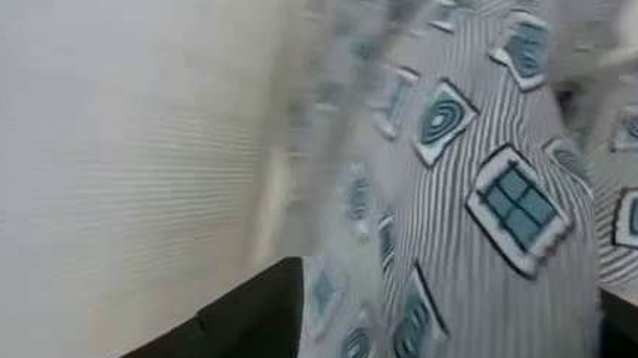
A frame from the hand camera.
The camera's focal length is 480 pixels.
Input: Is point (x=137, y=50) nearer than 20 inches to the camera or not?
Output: Yes.
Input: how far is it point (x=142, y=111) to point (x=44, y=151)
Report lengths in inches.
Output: 2.0 inches.
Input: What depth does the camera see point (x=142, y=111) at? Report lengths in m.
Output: 0.272 metres.
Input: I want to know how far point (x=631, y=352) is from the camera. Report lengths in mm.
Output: 64 millimetres.
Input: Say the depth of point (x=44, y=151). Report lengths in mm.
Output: 243 millimetres.
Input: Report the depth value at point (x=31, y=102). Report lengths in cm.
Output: 23.5 centimetres.
